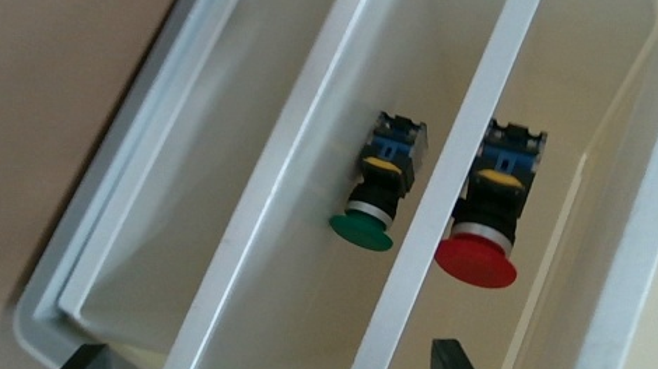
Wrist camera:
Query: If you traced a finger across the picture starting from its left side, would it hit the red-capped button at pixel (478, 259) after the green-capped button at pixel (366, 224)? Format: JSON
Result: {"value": "yes"}
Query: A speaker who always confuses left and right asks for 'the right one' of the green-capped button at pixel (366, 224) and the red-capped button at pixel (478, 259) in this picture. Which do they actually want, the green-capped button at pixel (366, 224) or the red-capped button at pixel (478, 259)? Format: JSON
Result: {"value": "the green-capped button"}
